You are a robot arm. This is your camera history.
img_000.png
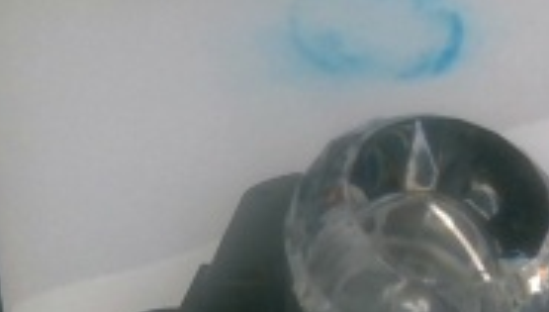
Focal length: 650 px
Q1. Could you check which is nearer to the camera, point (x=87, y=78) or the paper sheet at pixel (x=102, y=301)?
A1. paper sheet at pixel (x=102, y=301)

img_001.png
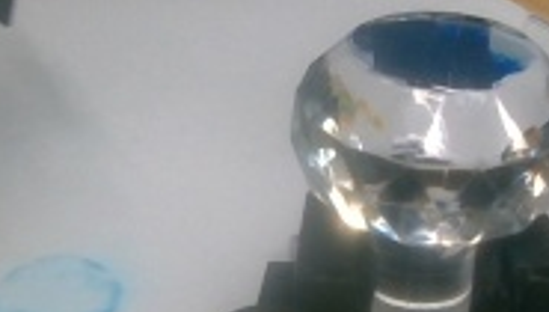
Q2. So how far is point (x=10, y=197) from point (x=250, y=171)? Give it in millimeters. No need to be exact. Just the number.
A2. 110

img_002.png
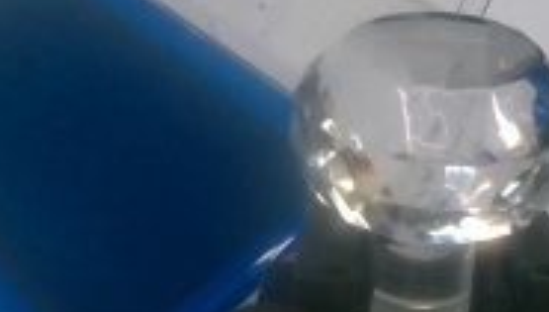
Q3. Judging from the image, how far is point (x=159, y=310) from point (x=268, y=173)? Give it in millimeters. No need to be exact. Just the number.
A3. 40

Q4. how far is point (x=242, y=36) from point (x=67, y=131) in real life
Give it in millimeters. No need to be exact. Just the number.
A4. 67

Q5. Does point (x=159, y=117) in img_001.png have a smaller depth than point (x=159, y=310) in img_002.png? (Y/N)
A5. N

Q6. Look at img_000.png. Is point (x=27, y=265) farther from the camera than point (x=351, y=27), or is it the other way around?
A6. point (x=351, y=27)

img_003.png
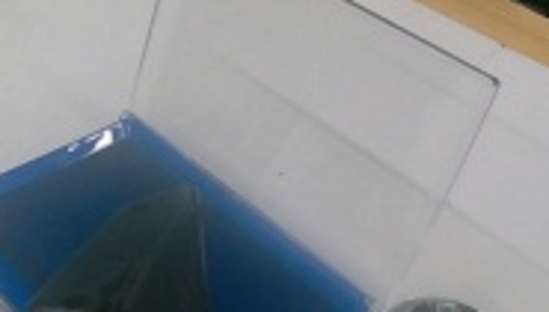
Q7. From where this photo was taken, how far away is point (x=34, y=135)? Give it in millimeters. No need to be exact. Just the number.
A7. 291

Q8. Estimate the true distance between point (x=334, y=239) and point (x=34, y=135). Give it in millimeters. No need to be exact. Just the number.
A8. 142

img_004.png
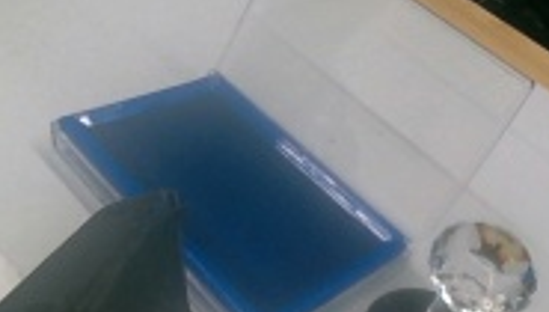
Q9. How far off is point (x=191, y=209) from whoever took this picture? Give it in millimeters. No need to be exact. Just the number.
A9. 259

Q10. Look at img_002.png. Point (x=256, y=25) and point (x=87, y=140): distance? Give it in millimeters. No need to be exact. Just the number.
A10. 73

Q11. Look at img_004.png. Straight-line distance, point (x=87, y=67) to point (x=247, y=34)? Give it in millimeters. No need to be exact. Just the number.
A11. 84

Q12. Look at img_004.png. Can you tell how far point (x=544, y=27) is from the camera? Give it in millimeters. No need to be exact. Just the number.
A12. 1923

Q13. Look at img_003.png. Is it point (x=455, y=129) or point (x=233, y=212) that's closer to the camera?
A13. point (x=455, y=129)

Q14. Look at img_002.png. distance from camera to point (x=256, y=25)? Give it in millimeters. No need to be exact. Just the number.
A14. 207

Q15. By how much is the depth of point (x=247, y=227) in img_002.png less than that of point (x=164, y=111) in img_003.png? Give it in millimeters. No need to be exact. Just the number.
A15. 132

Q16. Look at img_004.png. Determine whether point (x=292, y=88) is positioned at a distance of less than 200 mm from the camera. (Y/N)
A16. N

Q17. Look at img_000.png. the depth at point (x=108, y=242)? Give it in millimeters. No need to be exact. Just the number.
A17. 147

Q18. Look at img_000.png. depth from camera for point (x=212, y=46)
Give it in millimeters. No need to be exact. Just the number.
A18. 180

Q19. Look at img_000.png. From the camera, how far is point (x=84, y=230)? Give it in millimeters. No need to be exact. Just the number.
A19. 149

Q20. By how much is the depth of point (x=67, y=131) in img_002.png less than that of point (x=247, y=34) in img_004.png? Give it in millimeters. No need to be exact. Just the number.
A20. 162

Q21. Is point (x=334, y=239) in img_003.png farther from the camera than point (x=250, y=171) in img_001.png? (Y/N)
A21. N

